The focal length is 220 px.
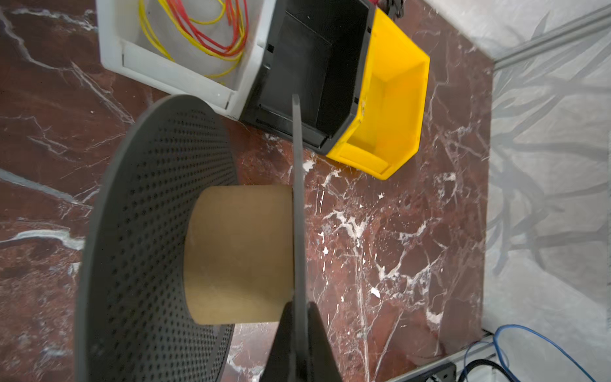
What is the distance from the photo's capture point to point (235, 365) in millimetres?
270

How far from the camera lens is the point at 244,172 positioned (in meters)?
0.276

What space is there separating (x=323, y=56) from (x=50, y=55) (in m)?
0.301

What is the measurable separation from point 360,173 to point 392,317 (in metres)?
0.257

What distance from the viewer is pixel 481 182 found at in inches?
22.86

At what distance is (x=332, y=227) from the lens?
34.3cm

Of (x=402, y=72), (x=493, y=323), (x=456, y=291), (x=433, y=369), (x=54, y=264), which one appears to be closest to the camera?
(x=54, y=264)

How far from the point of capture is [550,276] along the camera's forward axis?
54.0 cm

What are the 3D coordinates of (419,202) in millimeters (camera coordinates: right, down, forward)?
(230, 23, 450)

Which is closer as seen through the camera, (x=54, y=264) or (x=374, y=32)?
(x=54, y=264)

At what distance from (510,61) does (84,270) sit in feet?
3.051

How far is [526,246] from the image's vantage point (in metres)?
0.581

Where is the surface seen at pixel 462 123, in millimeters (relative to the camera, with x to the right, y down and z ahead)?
(379, -152, 535)

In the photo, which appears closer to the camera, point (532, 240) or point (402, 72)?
point (402, 72)

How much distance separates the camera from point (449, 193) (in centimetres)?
50.5

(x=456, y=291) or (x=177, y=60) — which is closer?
(x=177, y=60)

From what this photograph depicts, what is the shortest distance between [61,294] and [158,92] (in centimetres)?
19.9

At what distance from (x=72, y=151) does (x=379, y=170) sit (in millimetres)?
361

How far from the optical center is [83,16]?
20.2 centimetres

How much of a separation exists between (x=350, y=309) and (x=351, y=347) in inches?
2.26

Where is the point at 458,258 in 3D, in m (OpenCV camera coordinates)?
(0.358, 0.148, 0.523)

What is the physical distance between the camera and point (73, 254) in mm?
199

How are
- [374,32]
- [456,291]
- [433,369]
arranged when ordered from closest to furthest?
[374,32]
[433,369]
[456,291]
